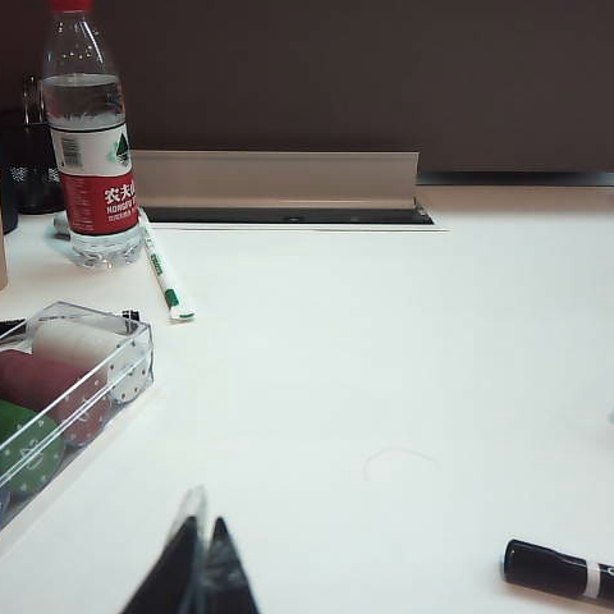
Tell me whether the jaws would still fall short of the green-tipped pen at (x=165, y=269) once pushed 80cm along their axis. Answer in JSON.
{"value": false}
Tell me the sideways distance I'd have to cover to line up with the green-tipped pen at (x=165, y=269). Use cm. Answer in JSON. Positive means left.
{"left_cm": 7.7}
